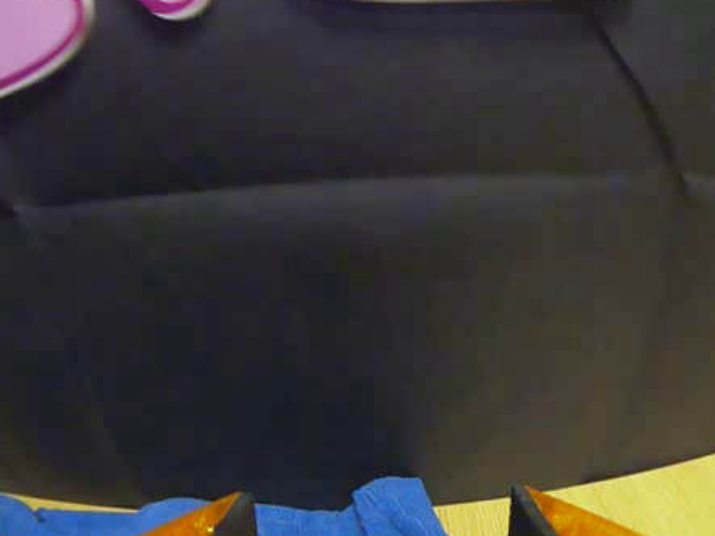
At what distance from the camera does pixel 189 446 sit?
0.909 feet

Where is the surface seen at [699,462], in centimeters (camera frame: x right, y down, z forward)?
(24.6, 15.5, 28.7)

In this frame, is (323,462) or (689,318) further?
(323,462)

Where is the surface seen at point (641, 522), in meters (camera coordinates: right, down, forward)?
(0.176, 0.177, 0.250)

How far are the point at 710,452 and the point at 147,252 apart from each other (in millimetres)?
393

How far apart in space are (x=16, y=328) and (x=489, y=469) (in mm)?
295

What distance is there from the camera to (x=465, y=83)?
0.638 ft

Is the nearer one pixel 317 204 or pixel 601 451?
pixel 317 204

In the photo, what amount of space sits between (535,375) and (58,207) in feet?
0.849

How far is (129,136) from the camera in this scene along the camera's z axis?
20.6cm

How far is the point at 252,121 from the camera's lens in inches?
7.99

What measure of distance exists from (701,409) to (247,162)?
1.026 feet

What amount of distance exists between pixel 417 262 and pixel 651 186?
0.387 ft

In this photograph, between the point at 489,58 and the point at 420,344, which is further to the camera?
the point at 420,344

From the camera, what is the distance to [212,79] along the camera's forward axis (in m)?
0.196

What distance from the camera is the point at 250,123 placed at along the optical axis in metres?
0.203

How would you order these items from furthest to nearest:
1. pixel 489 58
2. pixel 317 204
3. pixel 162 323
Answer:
1. pixel 162 323
2. pixel 317 204
3. pixel 489 58

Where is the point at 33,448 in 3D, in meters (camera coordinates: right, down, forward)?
(-0.226, 0.135, 0.285)

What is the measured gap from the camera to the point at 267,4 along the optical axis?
7.17 inches

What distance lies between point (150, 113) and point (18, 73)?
8.0 cm

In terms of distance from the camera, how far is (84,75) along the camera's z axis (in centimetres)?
19.3

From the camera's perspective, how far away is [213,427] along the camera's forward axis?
271mm

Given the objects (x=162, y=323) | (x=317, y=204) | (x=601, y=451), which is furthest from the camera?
(x=601, y=451)
